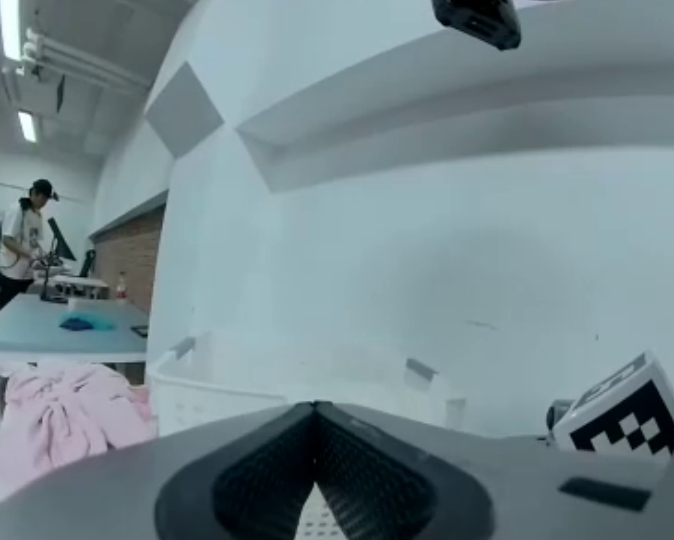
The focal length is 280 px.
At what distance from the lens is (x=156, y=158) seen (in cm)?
131.9

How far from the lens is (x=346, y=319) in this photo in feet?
1.92

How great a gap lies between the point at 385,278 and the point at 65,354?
1.03m

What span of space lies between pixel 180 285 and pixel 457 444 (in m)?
0.77

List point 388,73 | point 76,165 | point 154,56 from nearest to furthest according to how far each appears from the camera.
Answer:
point 388,73
point 154,56
point 76,165

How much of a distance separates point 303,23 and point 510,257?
705mm

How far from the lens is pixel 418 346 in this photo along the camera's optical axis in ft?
1.59

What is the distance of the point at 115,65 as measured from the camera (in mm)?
1711

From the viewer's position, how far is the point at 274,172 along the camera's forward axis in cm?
78.4

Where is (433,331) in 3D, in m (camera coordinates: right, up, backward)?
(0.167, -0.107, -0.472)

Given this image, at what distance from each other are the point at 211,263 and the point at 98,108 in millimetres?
3961

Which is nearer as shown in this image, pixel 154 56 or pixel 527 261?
pixel 527 261

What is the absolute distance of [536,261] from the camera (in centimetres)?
38.5

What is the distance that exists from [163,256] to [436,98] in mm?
893

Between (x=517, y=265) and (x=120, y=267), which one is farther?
(x=120, y=267)

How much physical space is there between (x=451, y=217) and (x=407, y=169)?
0.457 ft

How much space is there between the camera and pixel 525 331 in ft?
1.25

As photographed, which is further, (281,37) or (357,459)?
(281,37)

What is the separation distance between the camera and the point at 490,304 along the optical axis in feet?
1.38

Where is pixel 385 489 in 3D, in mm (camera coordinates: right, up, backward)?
(16, -65, -71)

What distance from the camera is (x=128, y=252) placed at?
1.93 metres

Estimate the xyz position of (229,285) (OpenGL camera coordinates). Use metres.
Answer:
(-0.279, -0.041, -0.694)

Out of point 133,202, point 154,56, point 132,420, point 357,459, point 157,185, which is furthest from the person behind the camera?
point 154,56
